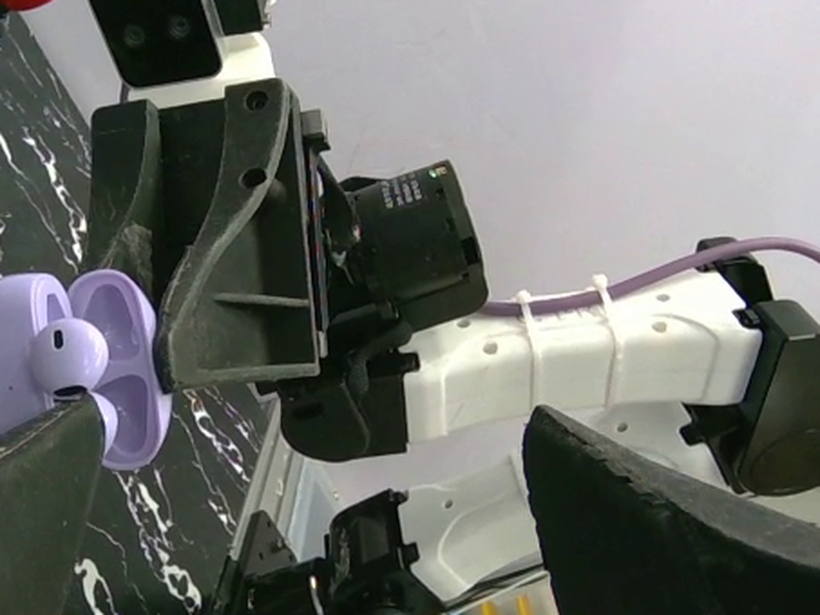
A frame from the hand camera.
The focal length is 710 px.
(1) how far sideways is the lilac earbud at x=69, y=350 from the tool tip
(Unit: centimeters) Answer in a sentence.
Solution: The left/right displacement of the lilac earbud at x=69, y=350 relative to the tool tip is 4.9 cm to the left.
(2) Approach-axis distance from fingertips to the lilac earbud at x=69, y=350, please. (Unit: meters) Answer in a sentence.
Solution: In the pointing direction, the distance still to close between the jaws and the lilac earbud at x=69, y=350 is 0.008 m.
